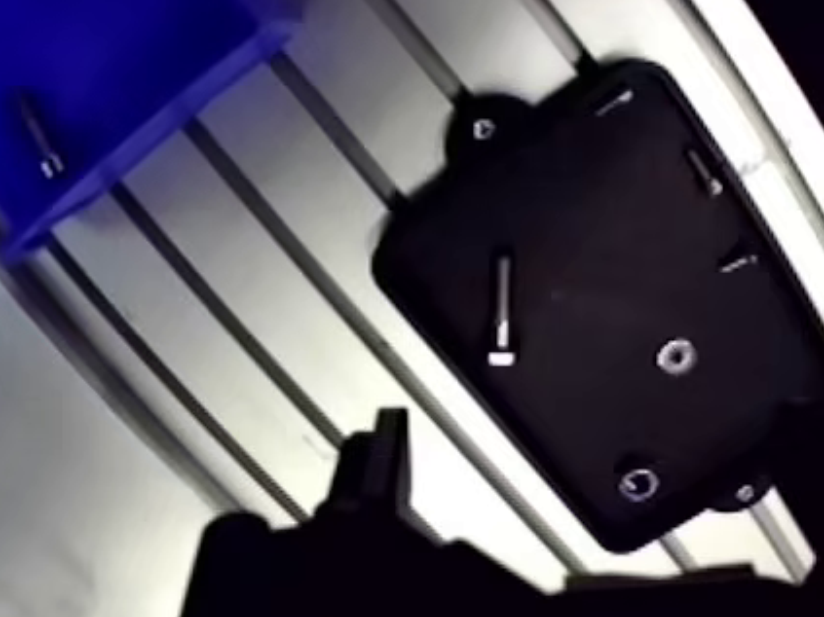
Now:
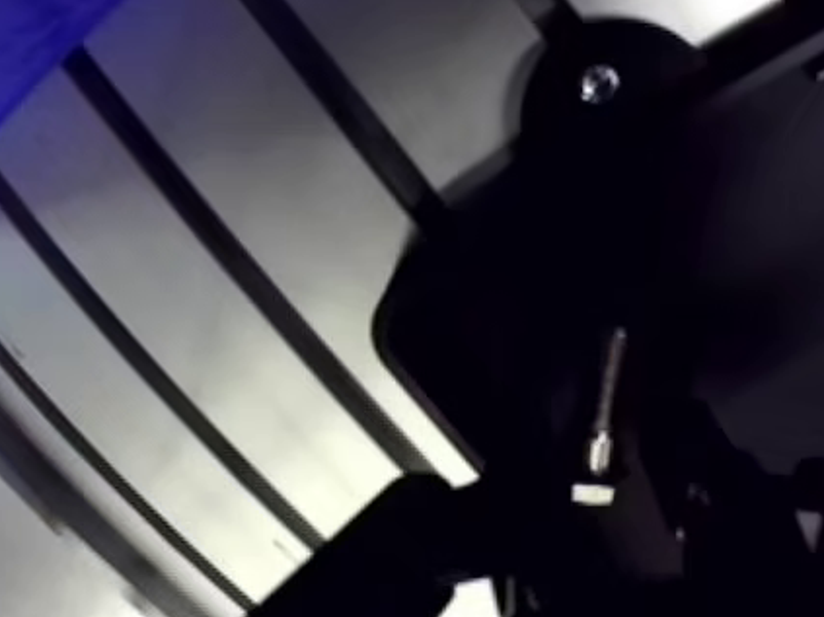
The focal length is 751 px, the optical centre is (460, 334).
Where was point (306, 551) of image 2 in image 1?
[324, 441]
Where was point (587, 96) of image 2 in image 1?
[477, 136]
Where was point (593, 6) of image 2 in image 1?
[478, 88]
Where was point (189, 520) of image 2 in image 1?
[243, 428]
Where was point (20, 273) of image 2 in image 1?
[138, 259]
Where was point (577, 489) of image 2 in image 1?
[491, 356]
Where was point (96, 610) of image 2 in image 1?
[166, 509]
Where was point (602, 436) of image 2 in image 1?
[504, 322]
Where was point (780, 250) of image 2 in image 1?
[591, 209]
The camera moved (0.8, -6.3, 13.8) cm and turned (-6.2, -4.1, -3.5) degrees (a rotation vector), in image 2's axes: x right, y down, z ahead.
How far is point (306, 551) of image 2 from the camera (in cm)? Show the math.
In image 1: (324, 441)
Lens distortion: too large to triangulate
Depth ~ 23.7 cm
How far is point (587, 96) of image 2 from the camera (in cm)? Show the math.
In image 1: (477, 136)
Lens distortion: too large to triangulate
Depth ~ 14.6 cm
